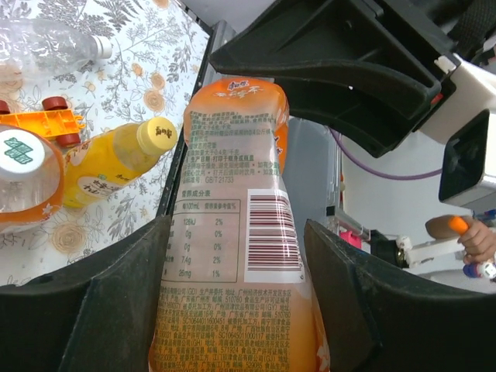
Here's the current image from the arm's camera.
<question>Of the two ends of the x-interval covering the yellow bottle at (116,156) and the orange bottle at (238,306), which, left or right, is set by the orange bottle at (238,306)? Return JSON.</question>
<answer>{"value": "right"}</answer>
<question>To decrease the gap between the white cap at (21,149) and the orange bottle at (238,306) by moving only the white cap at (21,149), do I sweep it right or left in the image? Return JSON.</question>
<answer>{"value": "right"}</answer>
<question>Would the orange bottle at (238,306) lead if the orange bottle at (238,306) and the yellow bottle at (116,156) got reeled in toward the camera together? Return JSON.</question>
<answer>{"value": "yes"}</answer>
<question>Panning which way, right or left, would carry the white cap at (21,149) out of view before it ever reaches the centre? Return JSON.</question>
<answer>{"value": "right"}</answer>
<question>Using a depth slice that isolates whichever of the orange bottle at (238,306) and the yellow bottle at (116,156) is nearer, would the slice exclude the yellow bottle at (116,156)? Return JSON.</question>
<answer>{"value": "yes"}</answer>
